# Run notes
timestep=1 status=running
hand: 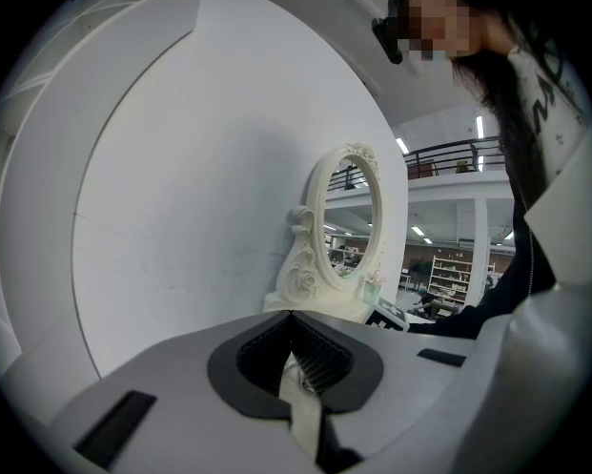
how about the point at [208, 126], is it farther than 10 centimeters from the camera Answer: yes
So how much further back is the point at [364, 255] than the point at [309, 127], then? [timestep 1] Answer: around 26.0 centimeters
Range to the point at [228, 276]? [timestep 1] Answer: around 38.6 centimeters
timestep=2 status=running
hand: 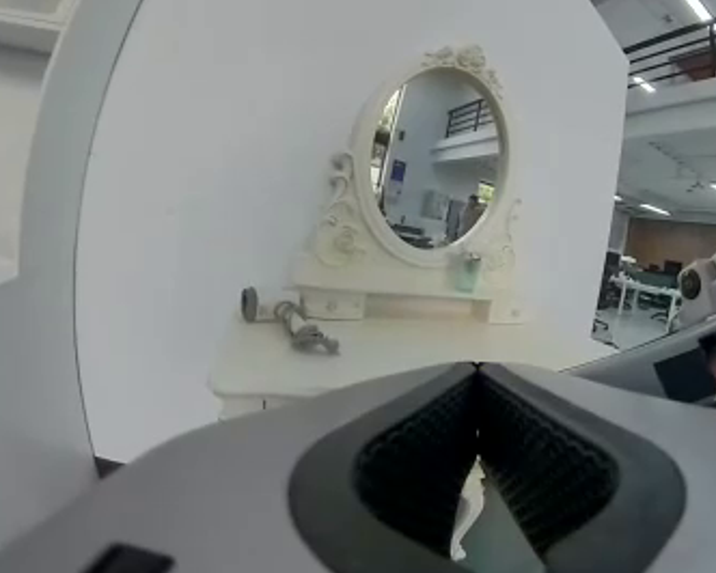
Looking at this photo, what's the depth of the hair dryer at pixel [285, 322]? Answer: around 70.5 centimeters
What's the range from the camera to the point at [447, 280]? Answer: around 98.1 centimeters
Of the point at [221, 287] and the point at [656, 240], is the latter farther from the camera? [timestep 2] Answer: yes
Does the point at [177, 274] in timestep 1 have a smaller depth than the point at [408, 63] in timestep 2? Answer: yes
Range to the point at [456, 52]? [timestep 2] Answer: around 76.8 centimeters
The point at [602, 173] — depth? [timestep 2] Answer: around 104.9 centimeters
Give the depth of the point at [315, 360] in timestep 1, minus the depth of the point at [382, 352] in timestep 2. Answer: -62.2 centimeters
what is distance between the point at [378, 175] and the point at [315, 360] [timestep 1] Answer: around 85.8 centimeters
